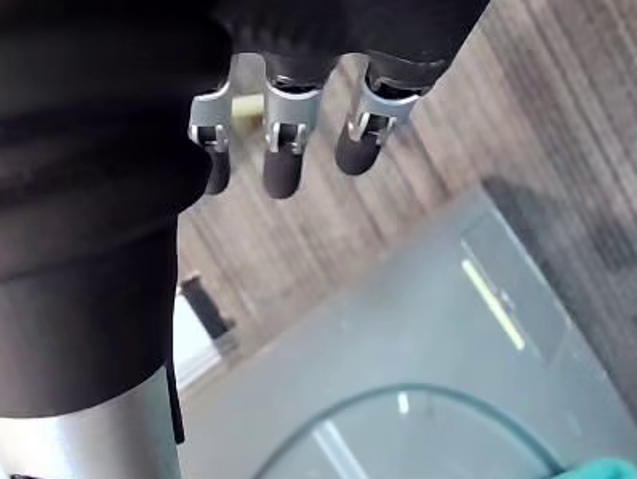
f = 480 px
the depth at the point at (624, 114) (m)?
0.49 meters
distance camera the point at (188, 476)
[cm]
23 centimeters
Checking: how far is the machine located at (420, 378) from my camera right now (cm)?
39 centimeters
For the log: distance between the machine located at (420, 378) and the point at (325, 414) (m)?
0.11 meters
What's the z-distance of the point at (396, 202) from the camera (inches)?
24 inches
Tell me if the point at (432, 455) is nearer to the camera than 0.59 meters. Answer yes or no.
Yes
